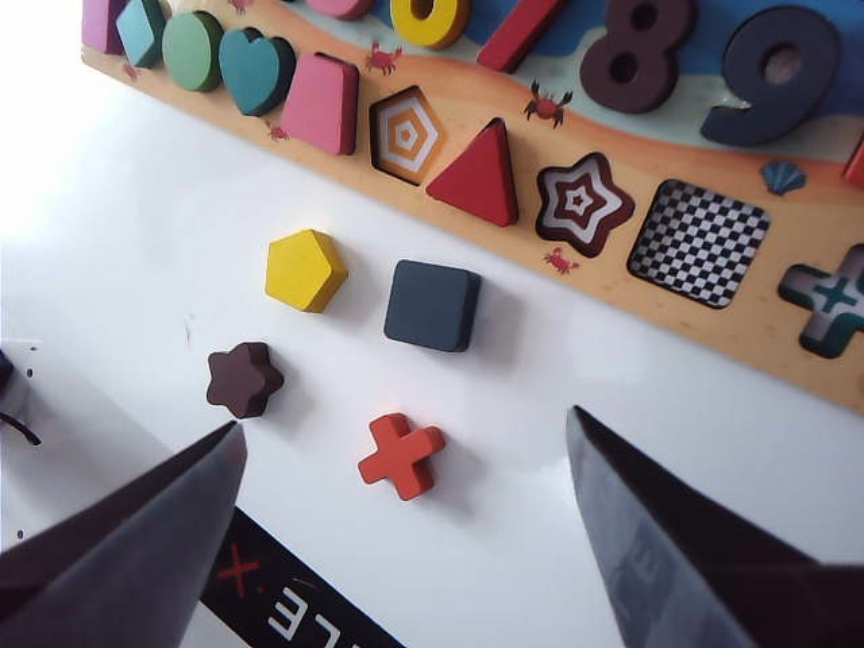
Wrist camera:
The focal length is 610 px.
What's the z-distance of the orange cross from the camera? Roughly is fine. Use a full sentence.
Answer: The distance between the lens and the orange cross is 245 mm.
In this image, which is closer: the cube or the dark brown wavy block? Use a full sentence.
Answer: Between the cube and the dark brown wavy block, the one more in the foreground is the cube.
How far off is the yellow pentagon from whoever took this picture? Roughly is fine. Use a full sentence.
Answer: The yellow pentagon sits 262 mm from the camera.
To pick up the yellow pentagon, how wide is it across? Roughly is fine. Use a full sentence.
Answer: Measured across, the yellow pentagon comes to 37 mm.
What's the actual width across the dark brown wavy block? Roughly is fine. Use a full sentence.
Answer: Width-wise, the dark brown wavy block comes in at 34 mm.
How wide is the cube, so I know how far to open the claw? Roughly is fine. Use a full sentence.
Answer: The width across the cube works out to 35 mm.
